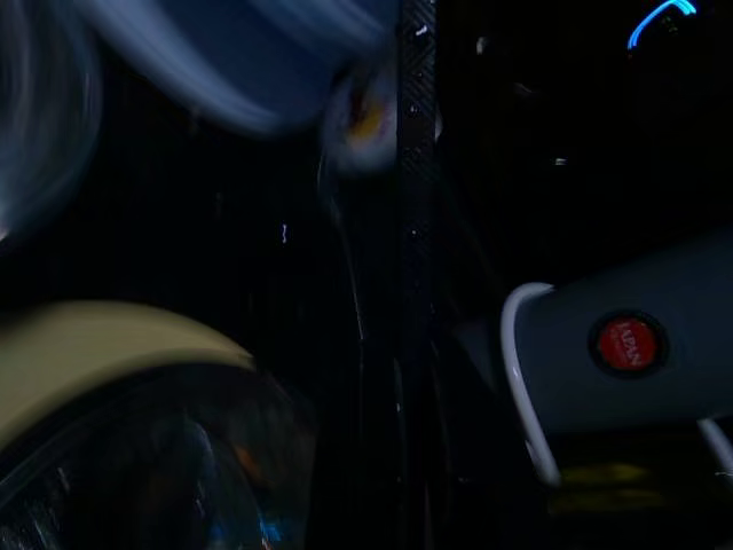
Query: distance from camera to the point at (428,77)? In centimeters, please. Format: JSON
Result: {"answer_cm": 8}
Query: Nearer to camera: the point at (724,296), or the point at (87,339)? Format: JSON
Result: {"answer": "point at (87,339)"}
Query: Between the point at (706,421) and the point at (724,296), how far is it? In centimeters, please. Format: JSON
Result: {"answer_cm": 10}
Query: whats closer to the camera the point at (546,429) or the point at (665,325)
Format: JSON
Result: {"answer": "point at (665,325)"}
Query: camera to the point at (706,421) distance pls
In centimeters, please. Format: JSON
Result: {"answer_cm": 30}
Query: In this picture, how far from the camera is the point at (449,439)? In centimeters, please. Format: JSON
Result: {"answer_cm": 7}
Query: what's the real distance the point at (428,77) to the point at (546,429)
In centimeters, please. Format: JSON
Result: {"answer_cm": 32}
